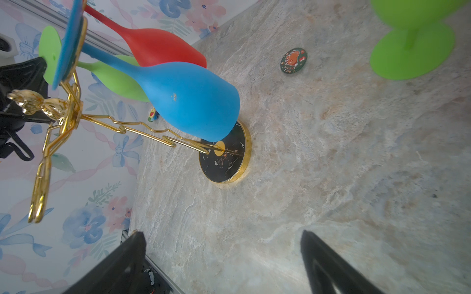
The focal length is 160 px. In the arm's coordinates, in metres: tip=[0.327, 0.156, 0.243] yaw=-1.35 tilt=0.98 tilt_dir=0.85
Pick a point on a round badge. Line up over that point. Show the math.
Round badge: at (293, 60)
Going straight down, the gripper lands at: (315, 211)
Gap right in the picture ≈ 0.002 m
Gap up in the picture ≈ 0.260 m
Picture right, in the arm's axes = (cos(yaw), sin(yaw)) = (cos(-1.35), sin(-1.35)) = (0.219, -0.976)
Picture up, in the arm's axes = (-sin(yaw), cos(yaw)) = (0.976, 0.219)
Move = gap right × picture right + gap up × picture up = 0.002 × (0.219, -0.976) + 0.260 × (0.976, 0.219) = (0.254, 0.055) m
Goal = tip + move = (0.327, 0.156) + (0.254, 0.055) = (0.581, 0.211) m
Distance to move = √(0.254² + 0.055²) = 0.260 m
Lined up to begin with (within 0.02 m)? 0.260 ≥ 0.02, so no
